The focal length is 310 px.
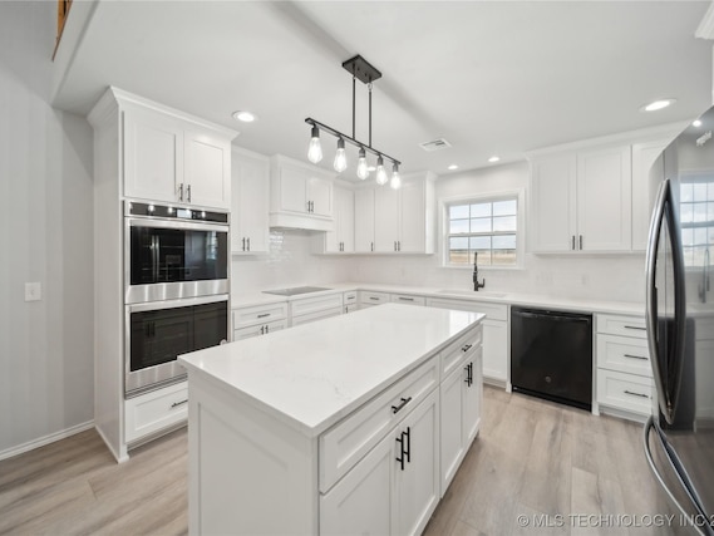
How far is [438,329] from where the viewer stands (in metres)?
1.82

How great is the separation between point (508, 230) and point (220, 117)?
3.36m

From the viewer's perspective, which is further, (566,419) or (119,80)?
(566,419)

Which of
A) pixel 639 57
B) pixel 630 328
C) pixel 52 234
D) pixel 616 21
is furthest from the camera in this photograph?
pixel 630 328

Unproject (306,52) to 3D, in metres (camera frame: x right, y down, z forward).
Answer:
(-0.28, -1.17, 1.65)

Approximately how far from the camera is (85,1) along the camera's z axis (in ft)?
4.65

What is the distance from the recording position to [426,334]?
1711mm

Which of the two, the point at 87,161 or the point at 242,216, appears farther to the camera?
the point at 242,216

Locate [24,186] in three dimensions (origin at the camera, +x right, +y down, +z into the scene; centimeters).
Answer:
(-235, -58, 206)

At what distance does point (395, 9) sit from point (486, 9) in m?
0.41

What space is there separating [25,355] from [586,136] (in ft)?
16.2

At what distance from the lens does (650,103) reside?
232 centimetres

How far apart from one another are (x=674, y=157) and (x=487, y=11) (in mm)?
984

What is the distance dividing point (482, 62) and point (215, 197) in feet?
6.95

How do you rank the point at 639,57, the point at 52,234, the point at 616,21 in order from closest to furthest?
the point at 616,21 → the point at 639,57 → the point at 52,234

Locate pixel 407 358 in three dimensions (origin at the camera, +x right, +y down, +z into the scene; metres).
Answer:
(0.21, 0.39, 1.32)

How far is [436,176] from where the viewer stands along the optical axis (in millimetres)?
4259

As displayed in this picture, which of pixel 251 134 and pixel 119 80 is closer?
pixel 119 80

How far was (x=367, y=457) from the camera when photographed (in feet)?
3.44

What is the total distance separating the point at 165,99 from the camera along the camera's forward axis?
2.09 metres

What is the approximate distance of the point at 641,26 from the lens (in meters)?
1.54

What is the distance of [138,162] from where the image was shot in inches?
80.7

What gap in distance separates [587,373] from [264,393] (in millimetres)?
3007
